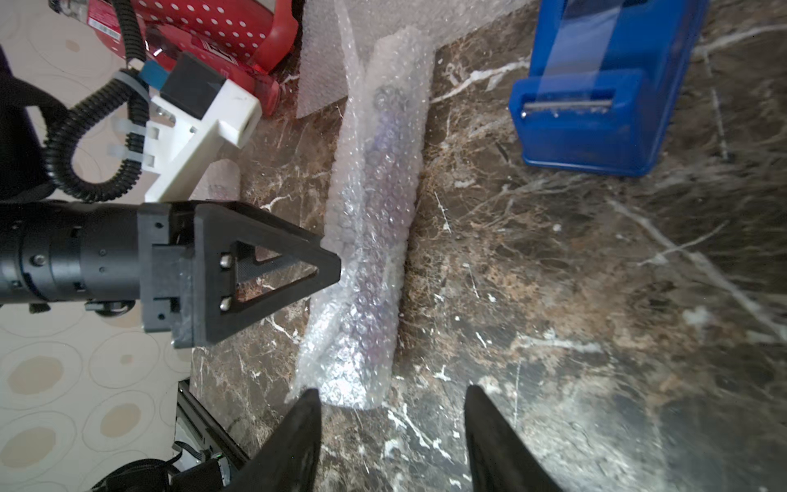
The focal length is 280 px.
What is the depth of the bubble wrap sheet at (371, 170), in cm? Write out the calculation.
Actual size ≈ 26.0 cm
Opposite edges: (338, 405), (391, 36)
Size in the image = √((391 − 338)² + (405 − 36)²) = 373 px
Distance = focal length × actual size / size in the image = 280 × 26.0 / 373 = 19.5 cm
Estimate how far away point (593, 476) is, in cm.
14.4
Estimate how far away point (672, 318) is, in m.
0.13
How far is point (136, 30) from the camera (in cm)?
16.4
